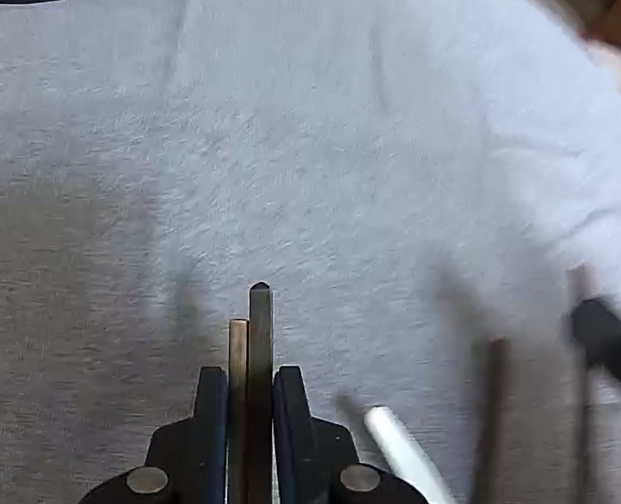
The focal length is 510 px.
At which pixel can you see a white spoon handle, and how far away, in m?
(397, 442), 0.184 m

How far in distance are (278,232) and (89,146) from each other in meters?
0.091

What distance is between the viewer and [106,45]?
0.232 metres

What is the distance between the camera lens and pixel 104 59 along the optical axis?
0.227 metres

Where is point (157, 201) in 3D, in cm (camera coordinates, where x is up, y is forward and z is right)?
(2.1, 20.1, -6.2)

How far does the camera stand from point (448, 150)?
10.67 inches

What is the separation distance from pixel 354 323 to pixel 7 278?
5.44 inches

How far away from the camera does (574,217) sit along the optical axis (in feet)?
0.940

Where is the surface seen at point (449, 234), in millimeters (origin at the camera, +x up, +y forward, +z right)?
(9, 244, 68)

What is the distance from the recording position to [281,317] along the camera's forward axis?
19.6 centimetres

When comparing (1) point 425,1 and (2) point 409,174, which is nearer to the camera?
(2) point 409,174

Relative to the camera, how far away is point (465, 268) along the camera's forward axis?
0.779ft

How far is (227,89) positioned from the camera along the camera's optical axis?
24.1 cm

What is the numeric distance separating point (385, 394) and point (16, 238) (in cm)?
15.8

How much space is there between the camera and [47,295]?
0.555 ft

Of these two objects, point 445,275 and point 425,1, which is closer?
point 445,275

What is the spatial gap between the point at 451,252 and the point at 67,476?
0.625 ft

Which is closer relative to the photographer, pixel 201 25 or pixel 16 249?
pixel 16 249
